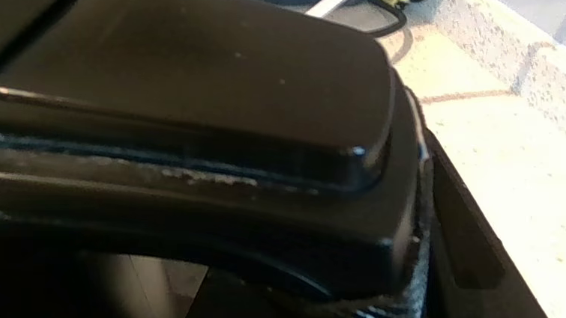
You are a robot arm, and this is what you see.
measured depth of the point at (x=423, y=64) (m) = 0.378
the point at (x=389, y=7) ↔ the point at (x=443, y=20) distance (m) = 0.050
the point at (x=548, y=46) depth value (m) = 0.334
